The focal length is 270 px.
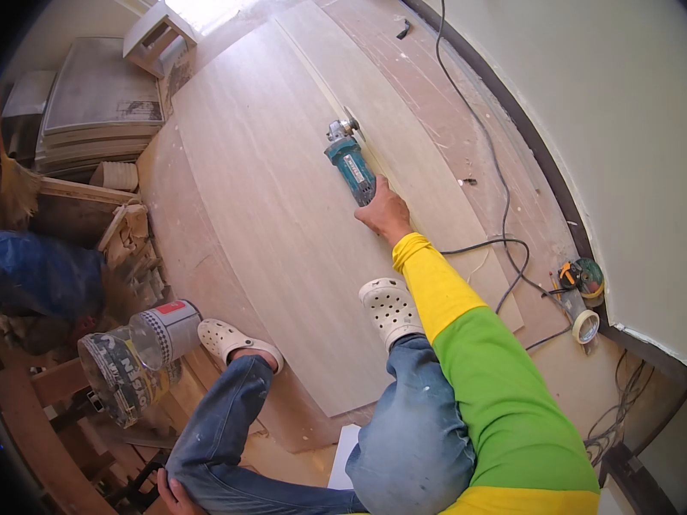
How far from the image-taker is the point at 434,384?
272 millimetres

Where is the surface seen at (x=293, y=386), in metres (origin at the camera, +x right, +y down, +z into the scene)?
(-0.150, 0.369, 0.696)

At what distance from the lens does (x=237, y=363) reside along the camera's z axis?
56.5cm

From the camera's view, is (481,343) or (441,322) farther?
(441,322)

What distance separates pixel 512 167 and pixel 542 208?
13.0cm

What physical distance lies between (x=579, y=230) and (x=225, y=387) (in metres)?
0.93

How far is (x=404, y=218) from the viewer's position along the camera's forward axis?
490 millimetres

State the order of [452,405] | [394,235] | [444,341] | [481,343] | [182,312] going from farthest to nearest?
[182,312]
[394,235]
[444,341]
[481,343]
[452,405]

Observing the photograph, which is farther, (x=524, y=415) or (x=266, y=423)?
(x=266, y=423)

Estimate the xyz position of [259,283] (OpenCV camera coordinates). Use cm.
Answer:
(-21.7, 6.6, 66.2)

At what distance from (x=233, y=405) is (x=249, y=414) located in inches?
2.44

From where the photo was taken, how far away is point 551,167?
1.505ft

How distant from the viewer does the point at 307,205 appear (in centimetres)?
62.1

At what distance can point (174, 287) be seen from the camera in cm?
75.8

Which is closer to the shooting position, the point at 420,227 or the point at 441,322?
the point at 441,322

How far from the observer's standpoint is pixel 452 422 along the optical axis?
0.640 feet

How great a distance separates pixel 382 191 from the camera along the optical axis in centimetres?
50.5

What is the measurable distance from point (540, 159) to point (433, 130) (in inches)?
11.34

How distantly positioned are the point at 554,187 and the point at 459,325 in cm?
50.8

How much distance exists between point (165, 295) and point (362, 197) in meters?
0.73

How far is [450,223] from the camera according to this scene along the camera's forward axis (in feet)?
1.85

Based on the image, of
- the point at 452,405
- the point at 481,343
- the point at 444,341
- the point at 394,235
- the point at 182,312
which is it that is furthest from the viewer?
the point at 182,312

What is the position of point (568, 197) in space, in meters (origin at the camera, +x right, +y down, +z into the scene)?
(0.520, -0.143, 0.444)
